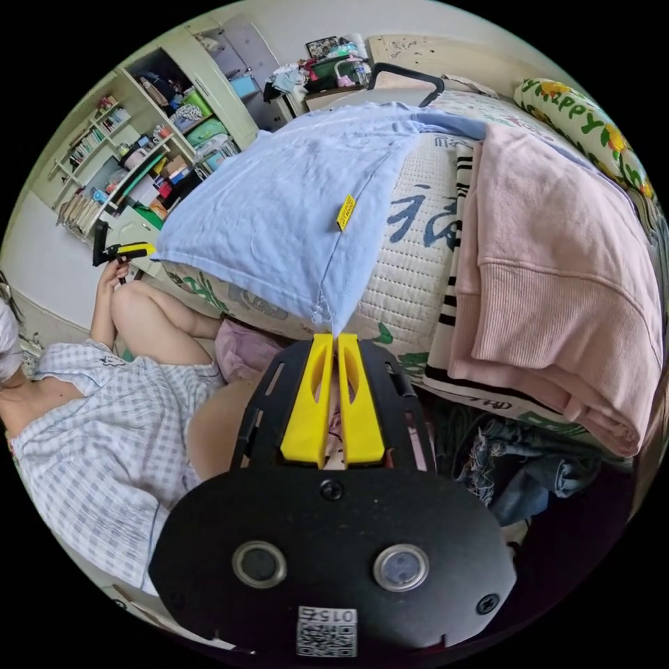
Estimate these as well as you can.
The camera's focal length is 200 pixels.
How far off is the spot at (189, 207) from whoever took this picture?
about 337 millimeters
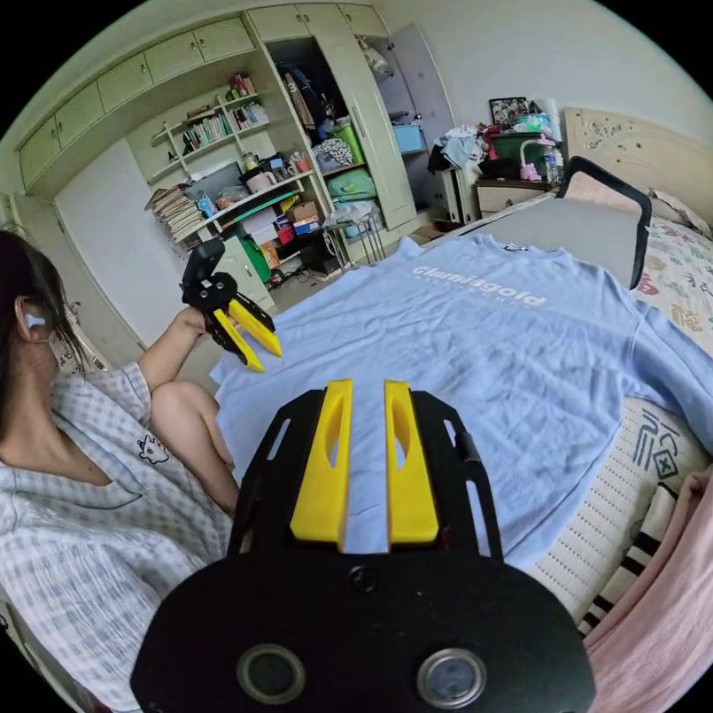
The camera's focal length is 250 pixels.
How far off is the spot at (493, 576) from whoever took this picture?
about 35 millimeters
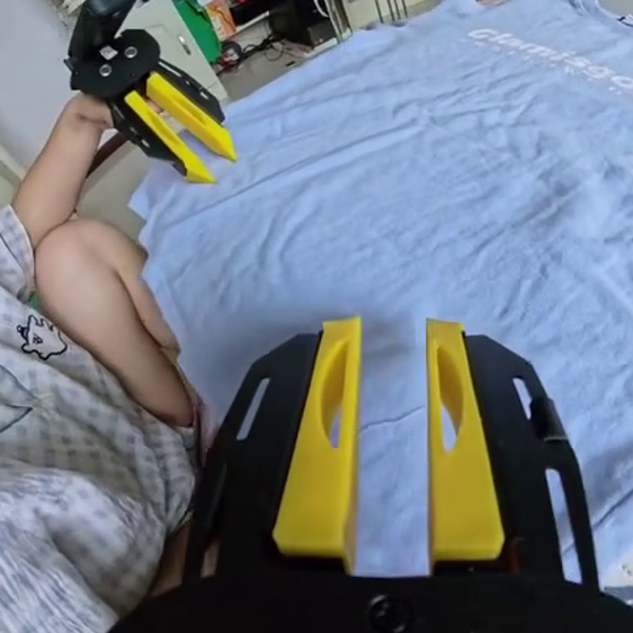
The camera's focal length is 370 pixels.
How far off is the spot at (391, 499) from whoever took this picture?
about 178 millimeters
